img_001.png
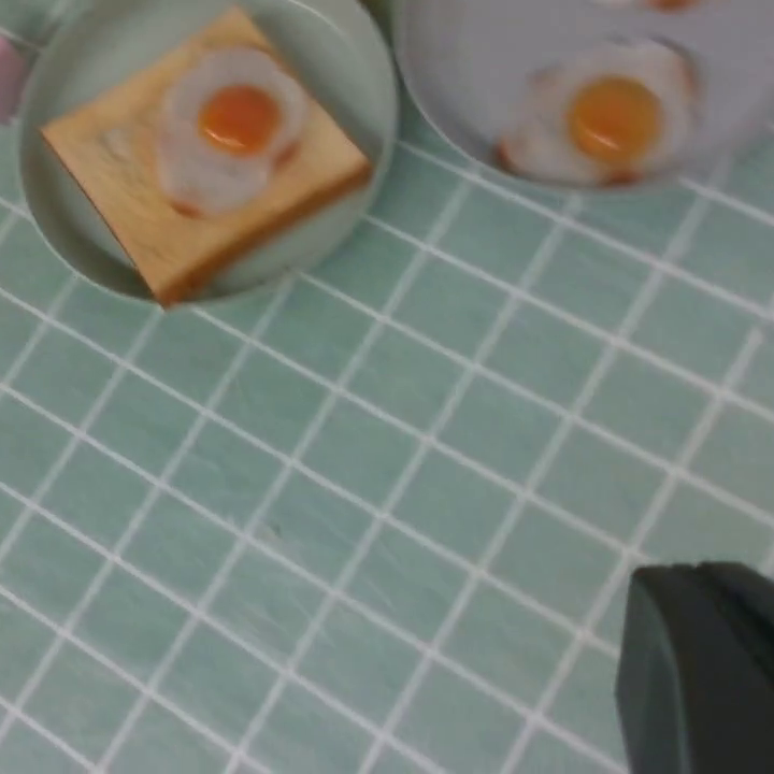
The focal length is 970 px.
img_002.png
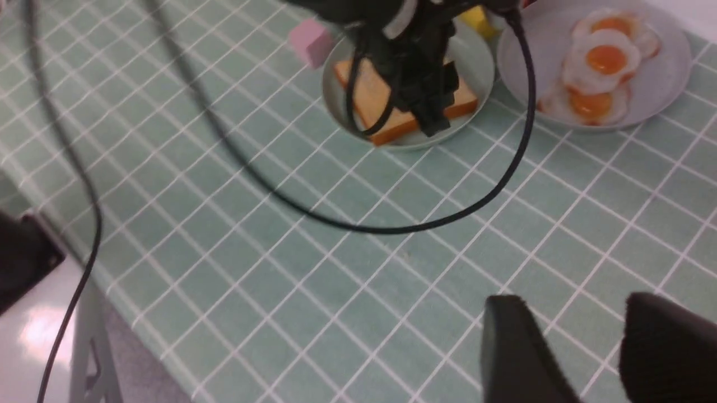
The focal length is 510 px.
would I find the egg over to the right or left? Right.
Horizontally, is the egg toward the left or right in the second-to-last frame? Left.
